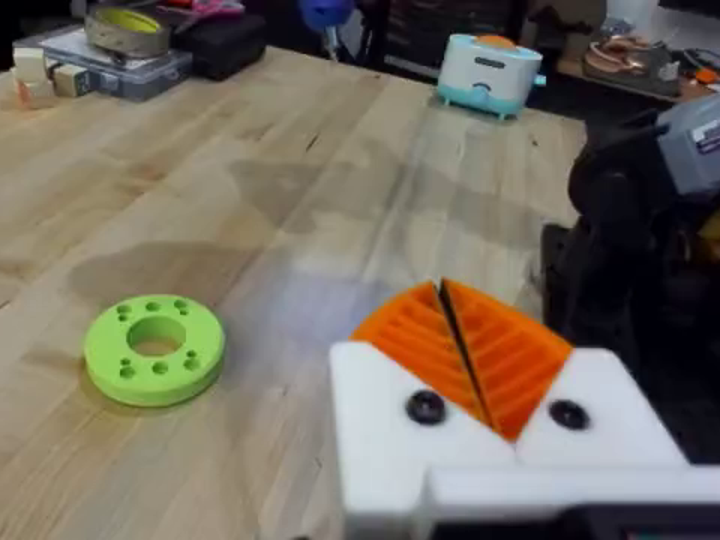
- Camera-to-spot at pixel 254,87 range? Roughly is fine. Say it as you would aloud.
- seventy-eight centimetres
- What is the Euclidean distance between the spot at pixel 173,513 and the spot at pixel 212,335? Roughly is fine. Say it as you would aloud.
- twelve centimetres
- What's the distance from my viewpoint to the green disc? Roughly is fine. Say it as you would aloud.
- thirty-six centimetres
